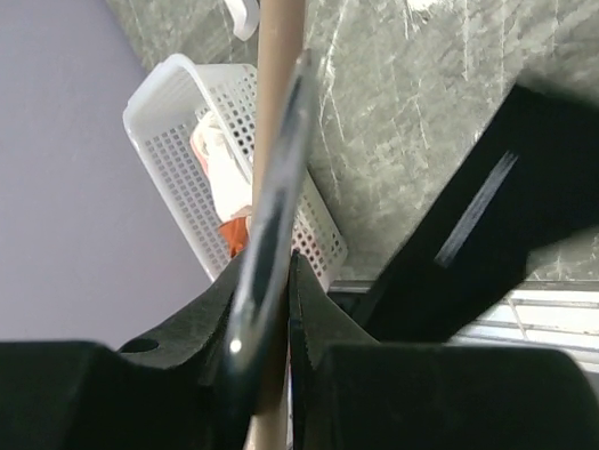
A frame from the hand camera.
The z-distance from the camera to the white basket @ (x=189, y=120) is 0.688 meters.
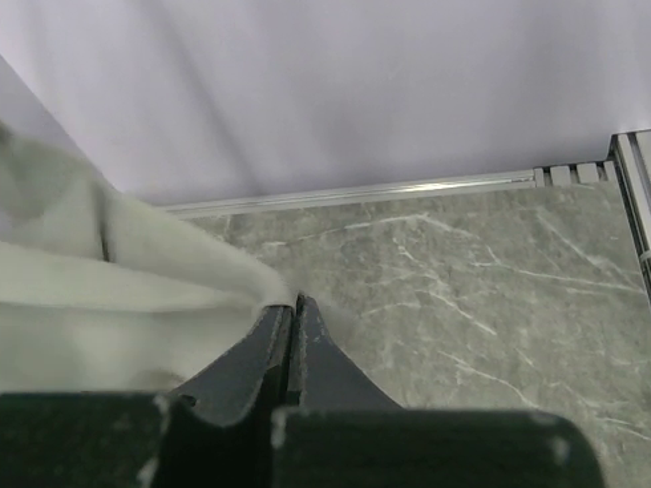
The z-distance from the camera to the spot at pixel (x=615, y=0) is 0.498 meters.
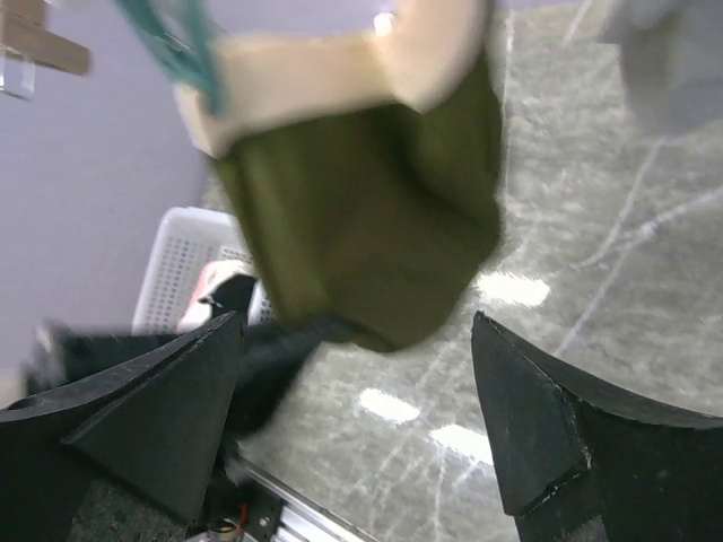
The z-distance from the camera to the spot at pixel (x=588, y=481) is 0.067 meters.
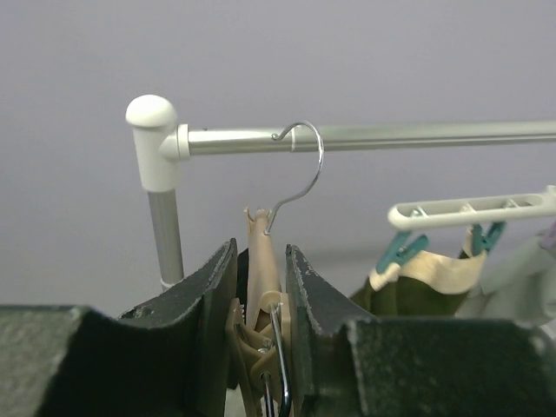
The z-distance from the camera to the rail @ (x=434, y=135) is 0.262 meters.
